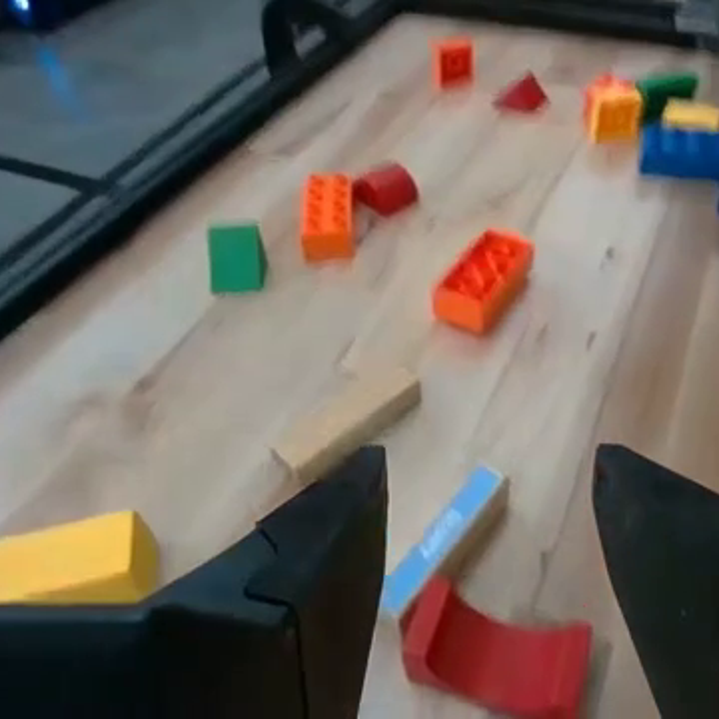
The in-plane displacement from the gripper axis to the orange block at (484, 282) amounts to 1.9 cm to the right and 2.4 cm down.
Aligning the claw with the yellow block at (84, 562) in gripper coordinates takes 14.1 cm to the left and 9.7 cm down.
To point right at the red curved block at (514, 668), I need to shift 2.0 cm to the right and 12.3 cm down.
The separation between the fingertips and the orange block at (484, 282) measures 25.8 cm.
